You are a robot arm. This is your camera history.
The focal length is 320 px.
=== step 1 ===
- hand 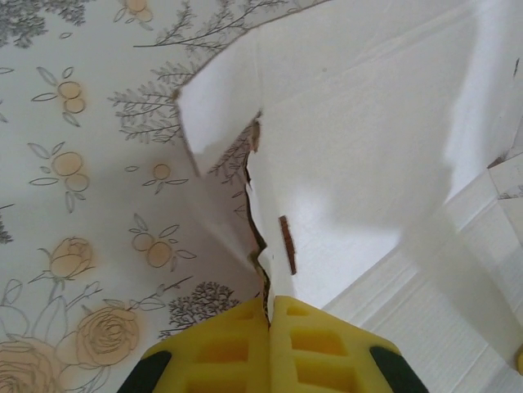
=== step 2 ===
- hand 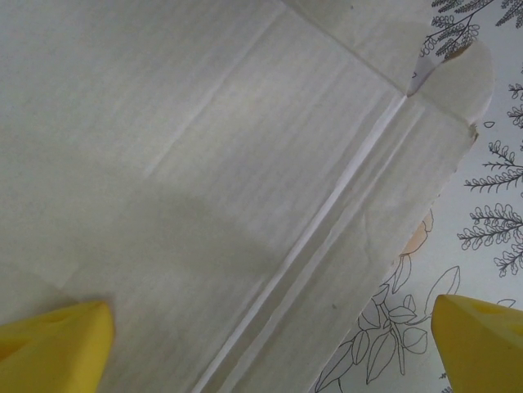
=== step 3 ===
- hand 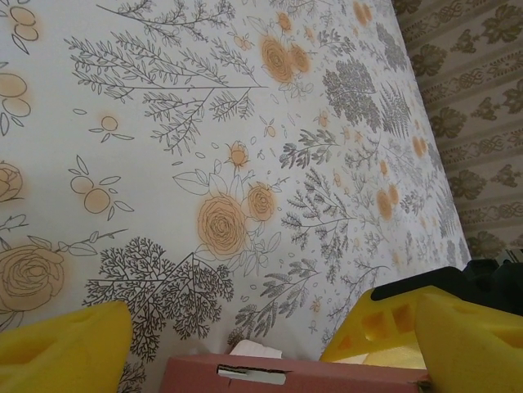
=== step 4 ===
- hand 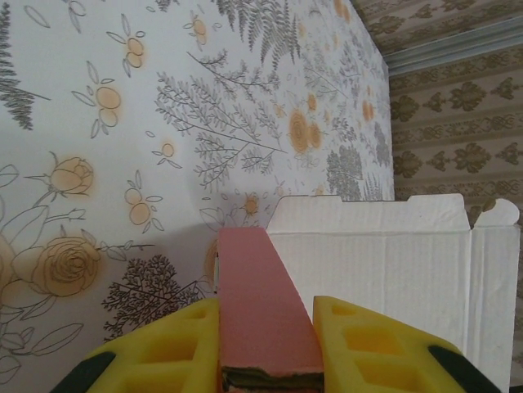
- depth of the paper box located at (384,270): 0.207 metres
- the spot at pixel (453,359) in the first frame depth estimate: 0.217 metres
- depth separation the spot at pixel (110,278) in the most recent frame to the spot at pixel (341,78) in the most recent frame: 0.308 metres
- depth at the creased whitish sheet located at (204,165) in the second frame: 0.105 metres
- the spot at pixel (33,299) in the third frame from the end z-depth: 0.097 metres
